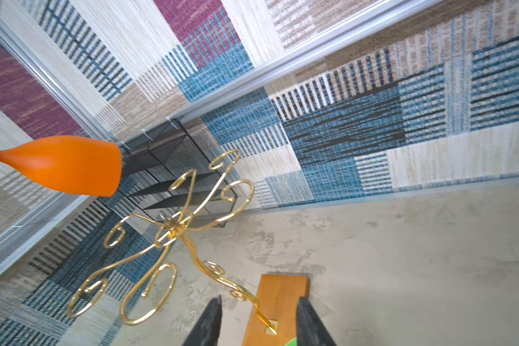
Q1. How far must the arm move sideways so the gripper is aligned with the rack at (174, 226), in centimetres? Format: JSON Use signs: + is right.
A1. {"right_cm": -10.3}

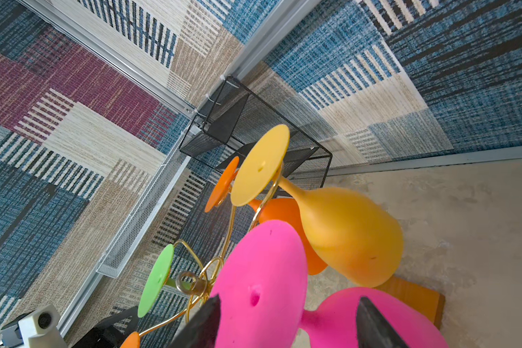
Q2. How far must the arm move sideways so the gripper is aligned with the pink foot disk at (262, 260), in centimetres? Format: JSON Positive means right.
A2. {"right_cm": -1.3}

